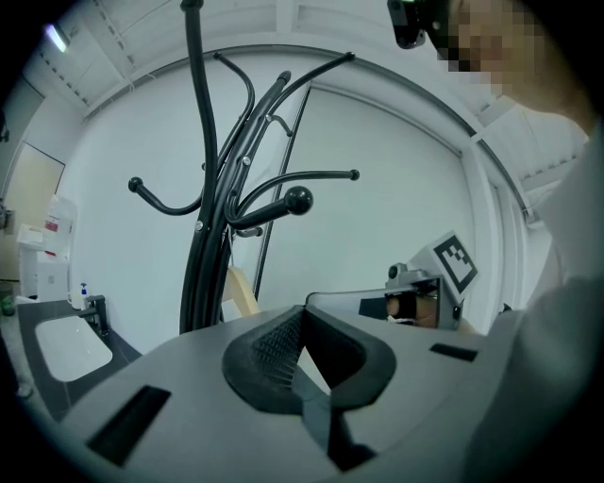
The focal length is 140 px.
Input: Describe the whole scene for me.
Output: A fisheye view looks past a grey gripper with black textured fingers toward a black coat stand with curved arms against pale walls. On the left there is a white sink with a dark tap and a small pump bottle beside it. On the right, a person with a blurred face leans in, near a white block carrying a black-and-white square marker.
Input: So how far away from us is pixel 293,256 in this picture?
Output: I'd estimate 0.606 m.
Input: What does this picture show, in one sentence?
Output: It shows a room with a black coat stand, a sink on the left and a person on the right, seen from just behind a gripper.
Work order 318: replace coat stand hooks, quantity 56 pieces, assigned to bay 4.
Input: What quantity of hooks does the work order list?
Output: 56 pieces
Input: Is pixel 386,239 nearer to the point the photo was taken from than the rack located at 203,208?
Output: No.
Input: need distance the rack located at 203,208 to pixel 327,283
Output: About 0.562 m.
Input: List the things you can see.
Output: Coat stand, sink, tap, pump bottle, gripper, square marker, person
